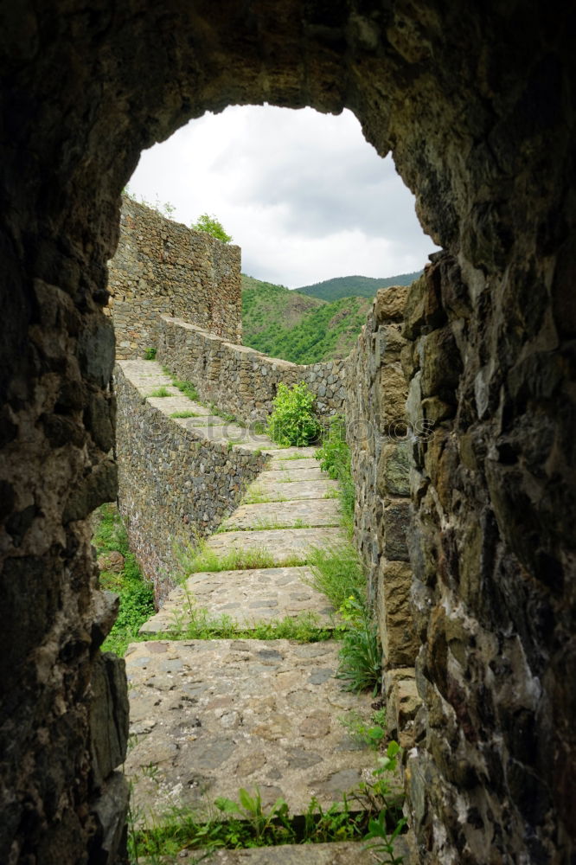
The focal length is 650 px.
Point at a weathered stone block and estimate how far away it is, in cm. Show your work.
Pixel: (107, 716)
Endpoints: (102, 785), (111, 652)
Size in pixels = sqrt((111 - 102)^2 + (785 - 652)^2) = 133 px
True size: about 48.0 cm
Distance from the camera = focal length * true size / size in pixels = 650 * 48.0 / 133 = 234.6 cm
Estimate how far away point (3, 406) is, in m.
1.870
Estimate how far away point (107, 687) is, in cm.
235.2
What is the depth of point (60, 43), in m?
1.837
